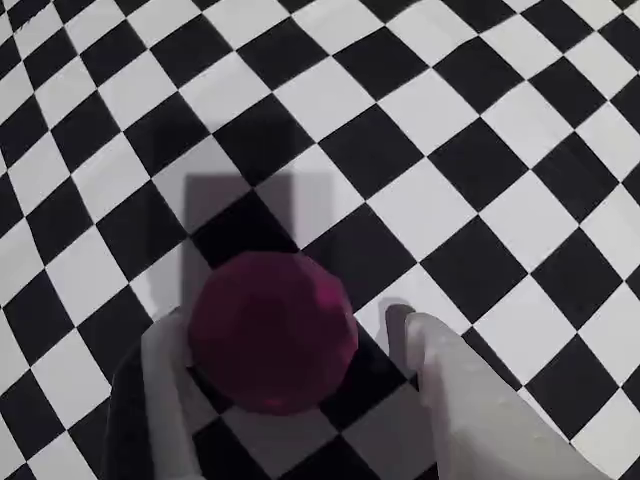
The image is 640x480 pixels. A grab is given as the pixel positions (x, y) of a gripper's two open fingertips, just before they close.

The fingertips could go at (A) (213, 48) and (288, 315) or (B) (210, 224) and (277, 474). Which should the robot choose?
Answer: B

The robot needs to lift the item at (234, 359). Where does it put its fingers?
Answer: [[199, 425], [366, 246]]

